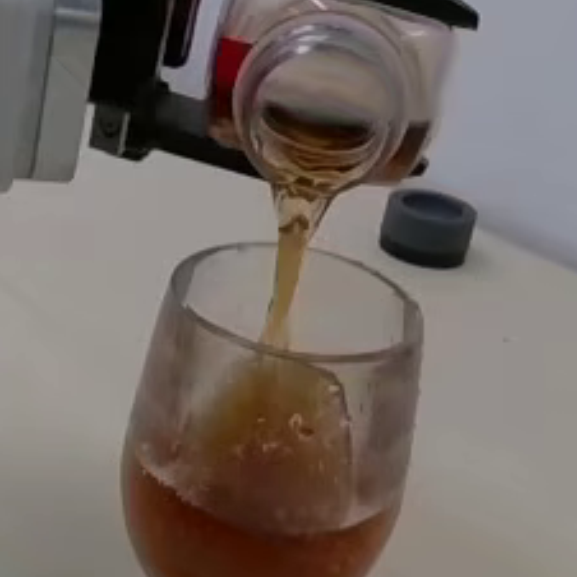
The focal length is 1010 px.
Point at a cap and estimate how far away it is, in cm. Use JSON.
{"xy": [425, 223], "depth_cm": 66.5}
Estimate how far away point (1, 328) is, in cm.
52.0
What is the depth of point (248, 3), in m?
0.231
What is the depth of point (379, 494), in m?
0.231
